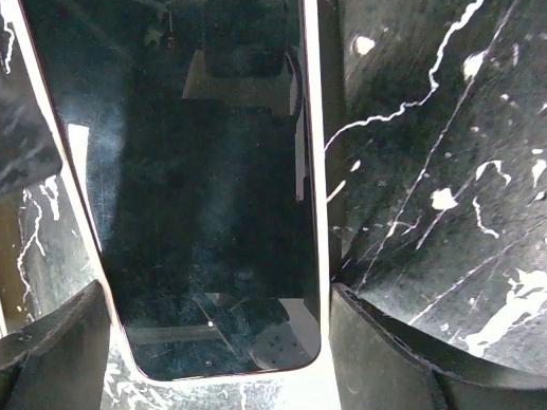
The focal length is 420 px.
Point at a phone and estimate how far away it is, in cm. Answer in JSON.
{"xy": [179, 87], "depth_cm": 11.1}
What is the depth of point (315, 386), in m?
0.179
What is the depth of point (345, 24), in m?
0.108
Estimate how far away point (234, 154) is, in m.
0.118
